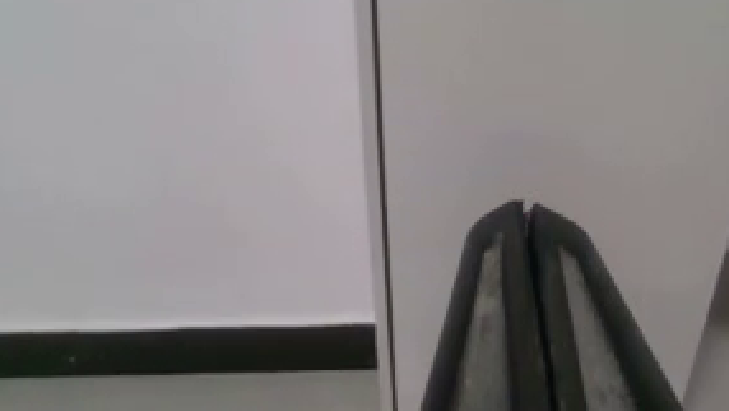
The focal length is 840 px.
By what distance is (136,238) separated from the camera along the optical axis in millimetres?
1042

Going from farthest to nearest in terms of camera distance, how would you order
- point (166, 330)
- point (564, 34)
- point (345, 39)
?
point (166, 330) > point (345, 39) > point (564, 34)

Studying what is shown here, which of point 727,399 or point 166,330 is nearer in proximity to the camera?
point 727,399

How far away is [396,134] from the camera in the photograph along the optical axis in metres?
0.588

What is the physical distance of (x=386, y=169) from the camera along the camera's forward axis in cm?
60.0

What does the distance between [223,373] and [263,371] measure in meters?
0.054

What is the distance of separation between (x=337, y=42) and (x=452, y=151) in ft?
1.078

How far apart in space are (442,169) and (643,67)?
0.157 m

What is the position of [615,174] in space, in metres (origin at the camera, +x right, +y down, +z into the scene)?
(0.187, -0.023, 0.610)

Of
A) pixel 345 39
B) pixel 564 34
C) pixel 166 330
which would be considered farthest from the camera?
pixel 166 330

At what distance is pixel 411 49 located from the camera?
1.817 ft

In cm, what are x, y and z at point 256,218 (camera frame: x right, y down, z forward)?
(-12.7, 1.7, 101.7)

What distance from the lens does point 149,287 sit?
3.551 ft

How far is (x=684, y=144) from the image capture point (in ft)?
1.955

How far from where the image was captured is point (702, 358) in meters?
0.931

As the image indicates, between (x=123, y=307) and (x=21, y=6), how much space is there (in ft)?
1.292

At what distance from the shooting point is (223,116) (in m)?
0.941

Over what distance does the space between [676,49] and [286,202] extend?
0.551m

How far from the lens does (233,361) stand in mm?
1127

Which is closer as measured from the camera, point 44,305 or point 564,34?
point 564,34

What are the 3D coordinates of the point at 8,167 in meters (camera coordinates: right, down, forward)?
(-0.395, -0.040, 0.990)

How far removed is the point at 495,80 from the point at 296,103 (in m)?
0.397

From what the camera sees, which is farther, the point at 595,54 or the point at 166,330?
the point at 166,330
